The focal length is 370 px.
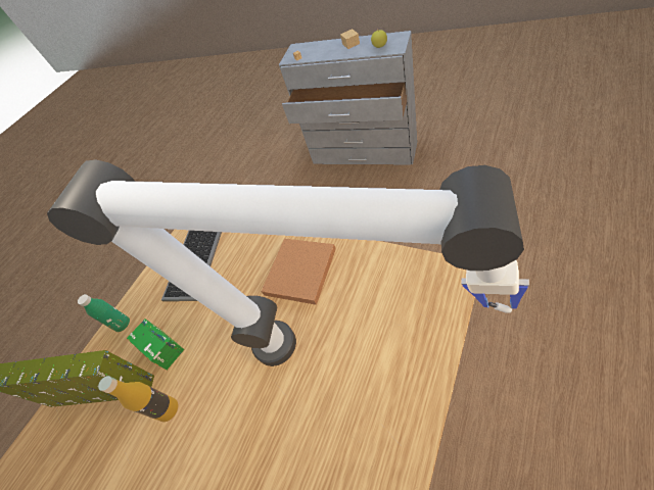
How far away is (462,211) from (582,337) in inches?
60.30

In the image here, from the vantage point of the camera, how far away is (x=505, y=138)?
2.344 metres

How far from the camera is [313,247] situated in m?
1.132

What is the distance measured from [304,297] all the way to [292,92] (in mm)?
1573

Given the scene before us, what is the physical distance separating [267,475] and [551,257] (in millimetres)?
1628

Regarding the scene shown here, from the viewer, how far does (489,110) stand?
8.287 feet

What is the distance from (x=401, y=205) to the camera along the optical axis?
1.465 ft

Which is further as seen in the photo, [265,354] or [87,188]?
[265,354]

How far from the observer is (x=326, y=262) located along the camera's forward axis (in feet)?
3.568

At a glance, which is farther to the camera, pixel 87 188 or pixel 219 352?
pixel 219 352

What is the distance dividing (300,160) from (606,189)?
71.93 inches

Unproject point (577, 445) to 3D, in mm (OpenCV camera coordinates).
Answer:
(913, 731, 1365)

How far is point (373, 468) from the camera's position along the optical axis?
0.784m

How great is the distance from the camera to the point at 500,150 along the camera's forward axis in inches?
90.32

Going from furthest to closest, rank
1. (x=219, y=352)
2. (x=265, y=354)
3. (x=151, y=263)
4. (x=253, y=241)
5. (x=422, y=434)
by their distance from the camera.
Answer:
(x=253, y=241), (x=219, y=352), (x=265, y=354), (x=422, y=434), (x=151, y=263)

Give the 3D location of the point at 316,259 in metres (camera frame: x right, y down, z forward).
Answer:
(-0.032, 0.044, 1.103)

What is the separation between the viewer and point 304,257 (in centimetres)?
111.8
